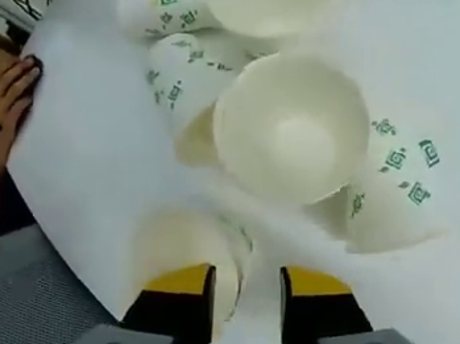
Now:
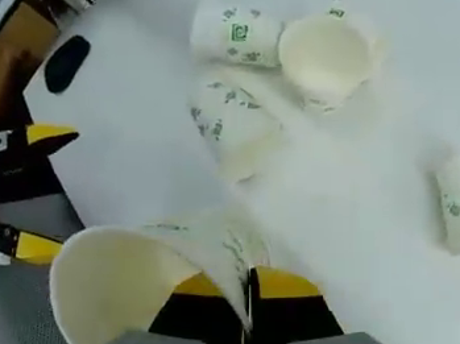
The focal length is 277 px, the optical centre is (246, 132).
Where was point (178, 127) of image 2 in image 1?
[130, 120]
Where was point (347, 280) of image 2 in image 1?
[364, 264]
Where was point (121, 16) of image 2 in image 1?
[66, 23]
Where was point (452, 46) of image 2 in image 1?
out of view
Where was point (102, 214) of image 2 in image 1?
[74, 235]
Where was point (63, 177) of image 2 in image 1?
[35, 203]
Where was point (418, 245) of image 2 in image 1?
[446, 202]
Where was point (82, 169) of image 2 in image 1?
[49, 191]
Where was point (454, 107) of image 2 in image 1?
[448, 26]
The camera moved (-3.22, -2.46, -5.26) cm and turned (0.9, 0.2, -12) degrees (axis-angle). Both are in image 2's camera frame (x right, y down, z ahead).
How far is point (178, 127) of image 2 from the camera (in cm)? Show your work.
Match in image 1: (130, 120)
Lens distortion: too large to triangulate
Depth ≈ 30.2 cm
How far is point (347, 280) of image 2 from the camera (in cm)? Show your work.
Match in image 1: (364, 264)
Lens distortion: too large to triangulate
Depth ≈ 22.4 cm
